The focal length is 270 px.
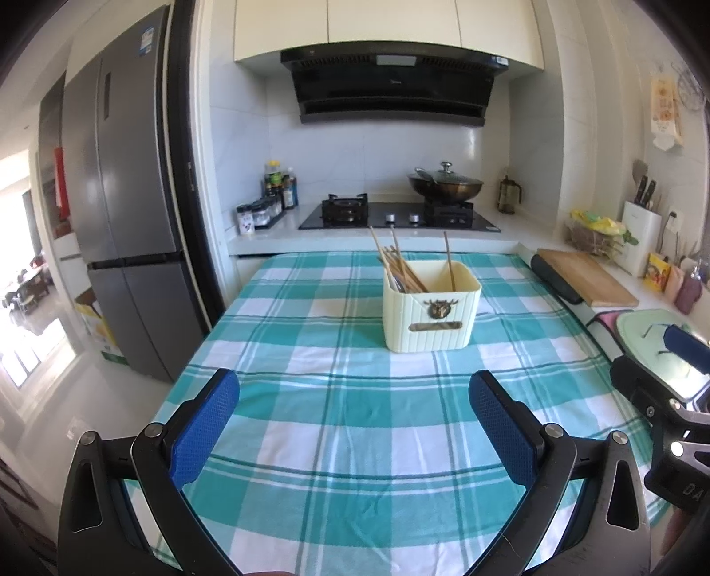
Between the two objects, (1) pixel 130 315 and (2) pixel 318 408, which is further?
(1) pixel 130 315

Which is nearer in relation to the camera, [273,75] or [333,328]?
[333,328]

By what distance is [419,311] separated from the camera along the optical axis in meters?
0.435

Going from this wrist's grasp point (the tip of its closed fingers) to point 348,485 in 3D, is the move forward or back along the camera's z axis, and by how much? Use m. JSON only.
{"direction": "forward", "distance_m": 0.144}

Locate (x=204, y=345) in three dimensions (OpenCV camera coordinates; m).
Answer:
(-0.311, 0.110, 0.511)

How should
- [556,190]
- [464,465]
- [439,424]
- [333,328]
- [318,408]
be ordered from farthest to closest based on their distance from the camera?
1. [556,190]
2. [333,328]
3. [318,408]
4. [439,424]
5. [464,465]

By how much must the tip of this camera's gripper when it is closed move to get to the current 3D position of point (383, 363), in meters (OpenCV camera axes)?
(0.053, 0.088, 0.333)

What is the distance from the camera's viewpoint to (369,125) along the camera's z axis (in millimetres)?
1170

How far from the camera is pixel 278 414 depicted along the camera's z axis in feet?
1.219

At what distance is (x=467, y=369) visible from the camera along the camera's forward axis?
1.424 feet

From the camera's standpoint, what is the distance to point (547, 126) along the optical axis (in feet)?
2.501

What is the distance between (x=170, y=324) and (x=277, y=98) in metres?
1.227

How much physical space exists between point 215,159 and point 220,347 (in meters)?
0.650

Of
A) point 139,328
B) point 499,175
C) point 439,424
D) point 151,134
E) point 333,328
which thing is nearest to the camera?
point 439,424

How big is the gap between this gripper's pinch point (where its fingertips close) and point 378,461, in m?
0.253

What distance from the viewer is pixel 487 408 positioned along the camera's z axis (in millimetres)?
91

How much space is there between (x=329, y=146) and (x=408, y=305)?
112.3cm

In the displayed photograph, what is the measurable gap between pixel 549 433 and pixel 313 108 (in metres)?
1.367

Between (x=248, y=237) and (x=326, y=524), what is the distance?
909mm

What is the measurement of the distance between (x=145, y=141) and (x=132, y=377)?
1.453 meters

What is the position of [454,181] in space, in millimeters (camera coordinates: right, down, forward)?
(383, -419, 921)

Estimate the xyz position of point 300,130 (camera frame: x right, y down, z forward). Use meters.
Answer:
(-0.265, -0.826, 1.194)

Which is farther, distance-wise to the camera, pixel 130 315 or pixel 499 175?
pixel 499 175

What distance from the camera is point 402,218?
1.042 m

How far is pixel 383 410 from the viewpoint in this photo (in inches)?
14.84

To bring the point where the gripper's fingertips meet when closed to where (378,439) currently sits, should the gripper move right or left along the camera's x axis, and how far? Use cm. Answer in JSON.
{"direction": "right", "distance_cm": 3.6}

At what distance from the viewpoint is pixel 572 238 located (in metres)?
0.781
